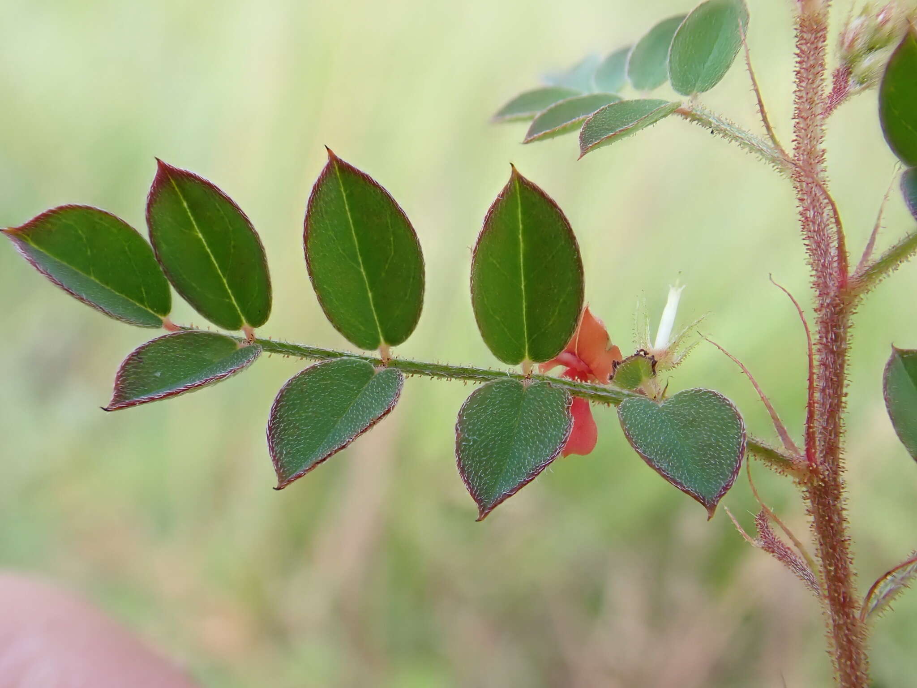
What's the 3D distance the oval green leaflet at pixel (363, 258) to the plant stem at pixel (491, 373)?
0.4 inches
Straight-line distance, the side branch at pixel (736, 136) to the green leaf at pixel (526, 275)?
0.6 inches
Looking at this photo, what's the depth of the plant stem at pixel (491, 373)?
2.0 inches
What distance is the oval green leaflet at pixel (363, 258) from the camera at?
2.0 inches
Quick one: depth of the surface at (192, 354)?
2.1 inches
